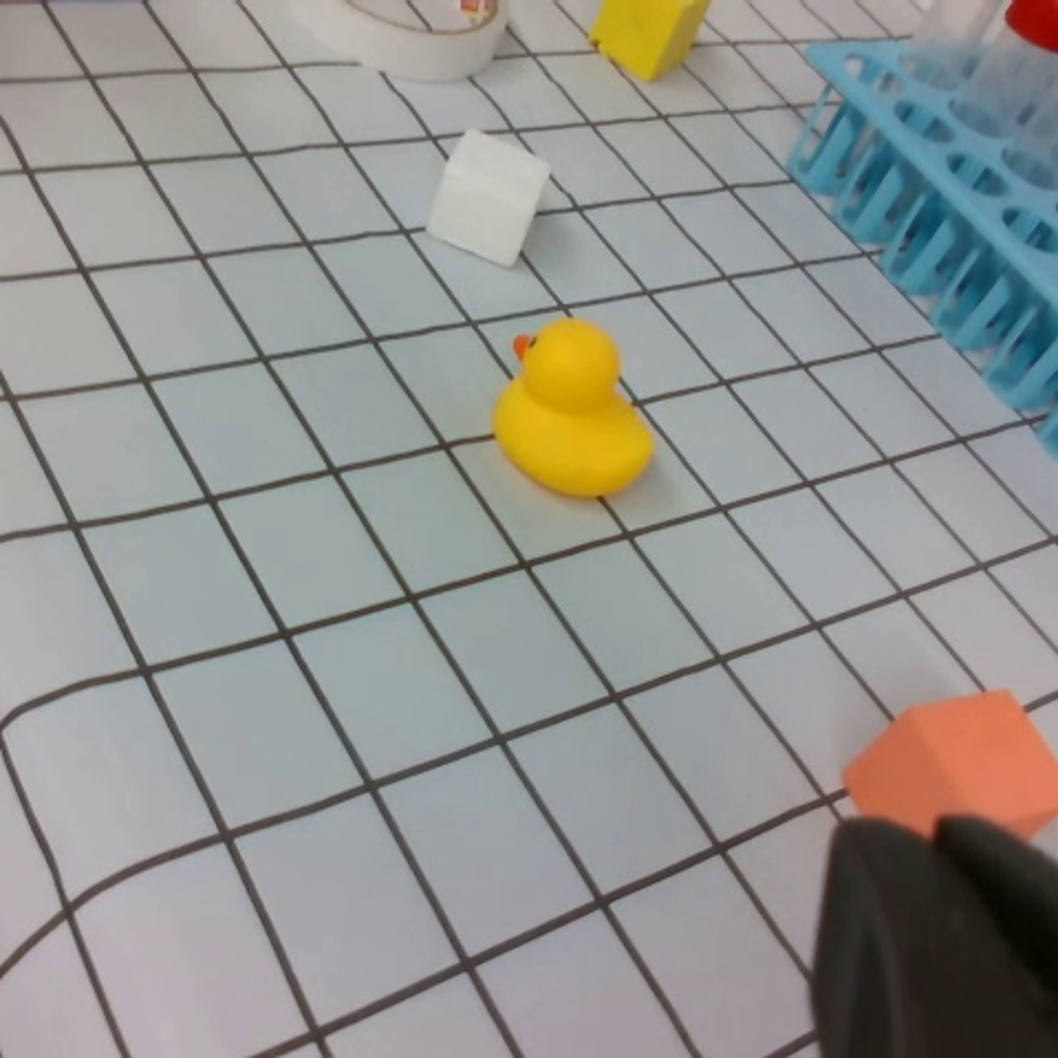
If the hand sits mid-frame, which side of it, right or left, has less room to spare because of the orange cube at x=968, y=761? Right
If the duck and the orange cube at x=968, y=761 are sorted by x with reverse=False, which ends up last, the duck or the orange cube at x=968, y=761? The orange cube
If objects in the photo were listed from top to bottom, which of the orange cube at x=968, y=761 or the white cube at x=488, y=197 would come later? The orange cube
